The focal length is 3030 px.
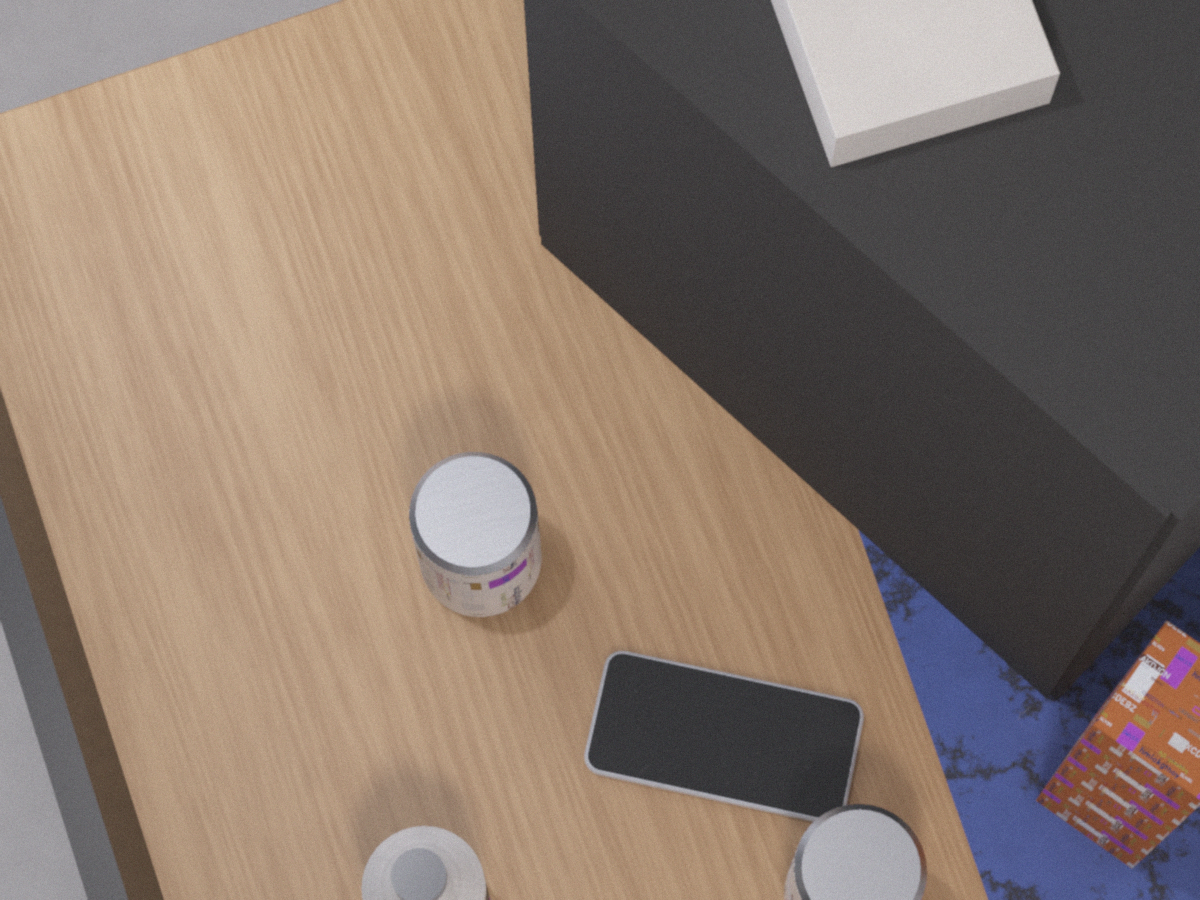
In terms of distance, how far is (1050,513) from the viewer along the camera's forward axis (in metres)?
1.550

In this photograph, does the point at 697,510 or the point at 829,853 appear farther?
the point at 697,510

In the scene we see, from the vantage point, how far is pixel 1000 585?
171.3cm

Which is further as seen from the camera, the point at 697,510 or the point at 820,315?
the point at 697,510

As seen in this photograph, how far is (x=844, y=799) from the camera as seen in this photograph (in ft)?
5.890

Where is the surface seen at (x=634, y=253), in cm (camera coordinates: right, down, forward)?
(2.0, -11.4, 176.2)

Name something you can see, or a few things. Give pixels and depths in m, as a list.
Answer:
- box [1137,754]: 1.580 m
- phone [723,736]: 1.806 m

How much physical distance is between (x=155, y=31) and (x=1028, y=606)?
1.483 meters

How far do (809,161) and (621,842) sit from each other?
1.635 ft

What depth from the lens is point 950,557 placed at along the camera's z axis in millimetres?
1746

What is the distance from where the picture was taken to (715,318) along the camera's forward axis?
173.8cm

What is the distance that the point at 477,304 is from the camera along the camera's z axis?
1.894 m

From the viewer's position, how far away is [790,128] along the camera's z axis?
58.41 inches

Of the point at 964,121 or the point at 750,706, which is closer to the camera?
the point at 964,121

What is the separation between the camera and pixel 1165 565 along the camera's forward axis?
1.655m

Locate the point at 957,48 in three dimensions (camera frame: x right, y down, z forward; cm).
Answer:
(17.2, -19.3, 145.5)

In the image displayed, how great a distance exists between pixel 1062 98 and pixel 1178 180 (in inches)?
2.74

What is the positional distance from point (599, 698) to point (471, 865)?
0.553 ft
